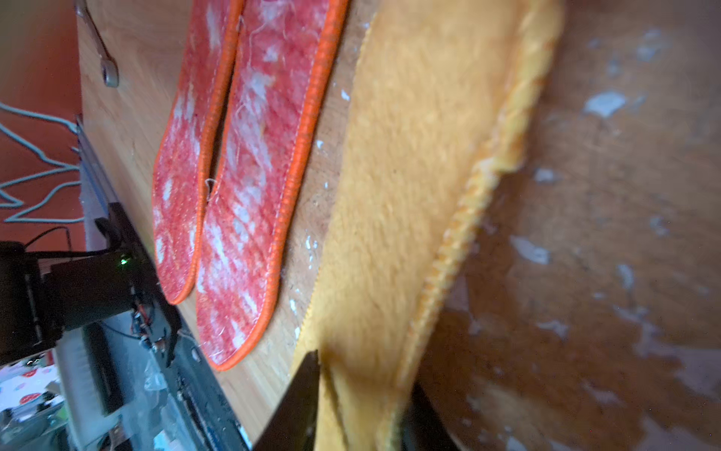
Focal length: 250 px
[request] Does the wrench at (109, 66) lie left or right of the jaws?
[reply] left
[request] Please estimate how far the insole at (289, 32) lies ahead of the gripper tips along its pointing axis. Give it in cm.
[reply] 5.7 cm
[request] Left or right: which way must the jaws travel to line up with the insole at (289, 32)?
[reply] left
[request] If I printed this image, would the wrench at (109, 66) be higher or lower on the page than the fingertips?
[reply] higher
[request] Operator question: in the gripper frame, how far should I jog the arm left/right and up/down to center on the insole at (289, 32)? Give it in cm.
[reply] 2.6 cm left, 10.5 cm up
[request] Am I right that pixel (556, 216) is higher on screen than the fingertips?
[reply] yes
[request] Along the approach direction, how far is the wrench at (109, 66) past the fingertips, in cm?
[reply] 21.6 cm
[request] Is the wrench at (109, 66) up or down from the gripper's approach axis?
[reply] up
